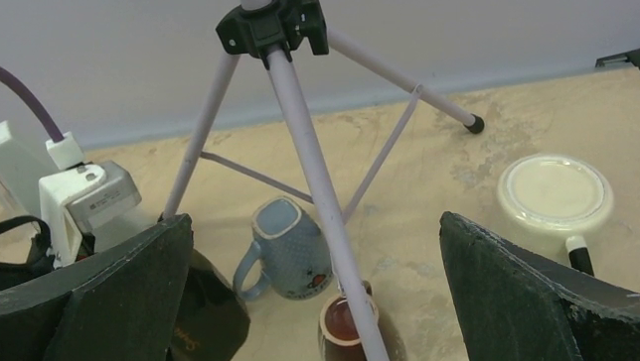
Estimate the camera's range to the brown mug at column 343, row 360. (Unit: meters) Somewhere near 0.293 m.
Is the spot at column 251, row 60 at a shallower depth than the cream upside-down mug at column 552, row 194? No.
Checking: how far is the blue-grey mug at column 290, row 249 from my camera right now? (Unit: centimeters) Looks like 36.8 cm.
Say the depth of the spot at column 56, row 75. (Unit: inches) Maybe 24.5 in.
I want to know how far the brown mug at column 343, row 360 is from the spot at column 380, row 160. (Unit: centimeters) Looks like 18.0 cm.
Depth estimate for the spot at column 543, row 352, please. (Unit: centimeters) That's 8.0 cm.
